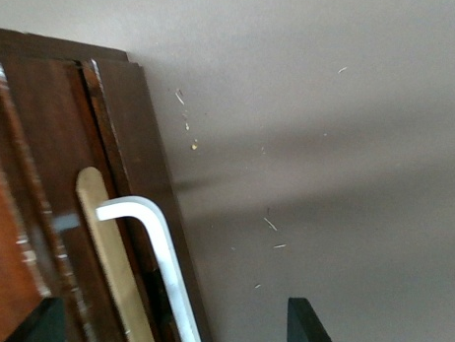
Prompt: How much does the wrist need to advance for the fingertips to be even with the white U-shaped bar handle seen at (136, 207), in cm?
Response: I'd say 3.5 centimeters.

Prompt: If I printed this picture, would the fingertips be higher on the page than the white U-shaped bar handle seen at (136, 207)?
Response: No.

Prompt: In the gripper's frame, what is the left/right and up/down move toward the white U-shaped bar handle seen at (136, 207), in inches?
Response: Shift 0.9 inches to the left and 1.4 inches up.

